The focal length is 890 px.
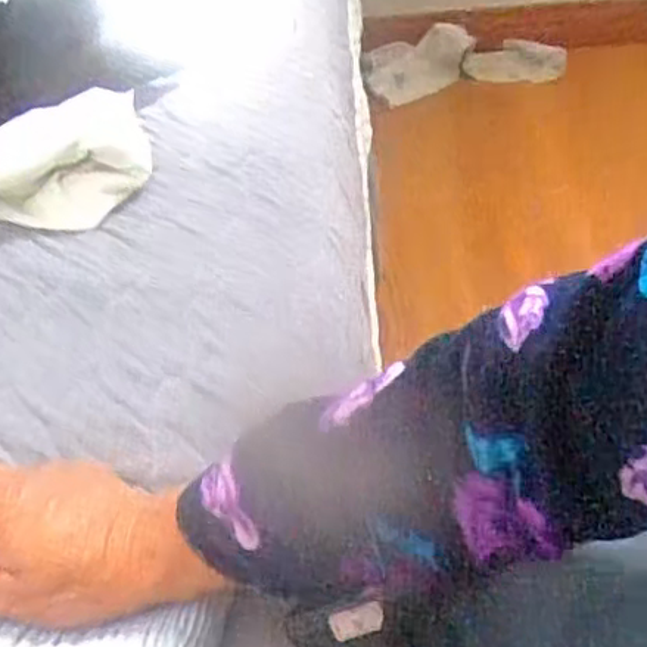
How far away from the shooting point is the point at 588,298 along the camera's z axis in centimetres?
29.3

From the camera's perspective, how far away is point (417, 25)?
1.36m

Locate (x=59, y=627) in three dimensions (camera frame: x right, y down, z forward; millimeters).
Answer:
(-118, 135, 396)

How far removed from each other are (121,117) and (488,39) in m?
0.87

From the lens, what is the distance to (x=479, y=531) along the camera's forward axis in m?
0.33

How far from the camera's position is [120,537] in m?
0.40

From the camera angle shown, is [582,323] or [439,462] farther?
[439,462]

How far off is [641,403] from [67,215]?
0.44 metres

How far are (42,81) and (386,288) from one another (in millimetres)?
620

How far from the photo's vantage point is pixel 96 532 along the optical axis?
0.40 metres

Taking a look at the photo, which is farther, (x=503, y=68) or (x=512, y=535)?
(x=503, y=68)

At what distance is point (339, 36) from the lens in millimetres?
979

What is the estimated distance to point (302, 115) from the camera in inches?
27.09

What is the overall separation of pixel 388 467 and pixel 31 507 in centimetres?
17.1

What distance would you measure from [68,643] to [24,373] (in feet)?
0.61

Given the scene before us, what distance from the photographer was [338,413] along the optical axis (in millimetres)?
361

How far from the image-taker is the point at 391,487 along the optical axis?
0.34 meters

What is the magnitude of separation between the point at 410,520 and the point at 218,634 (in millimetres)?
114

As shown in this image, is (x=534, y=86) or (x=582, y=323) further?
(x=534, y=86)

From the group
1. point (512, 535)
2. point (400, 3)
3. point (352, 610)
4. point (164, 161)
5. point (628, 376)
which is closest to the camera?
point (628, 376)

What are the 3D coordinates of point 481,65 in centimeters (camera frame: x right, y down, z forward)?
(23.7, -38.8, 134.4)

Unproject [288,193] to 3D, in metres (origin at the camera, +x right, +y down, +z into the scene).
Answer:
(-0.025, -0.092, 0.630)

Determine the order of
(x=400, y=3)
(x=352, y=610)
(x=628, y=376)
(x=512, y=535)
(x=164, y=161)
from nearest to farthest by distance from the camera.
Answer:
1. (x=628, y=376)
2. (x=512, y=535)
3. (x=352, y=610)
4. (x=164, y=161)
5. (x=400, y=3)
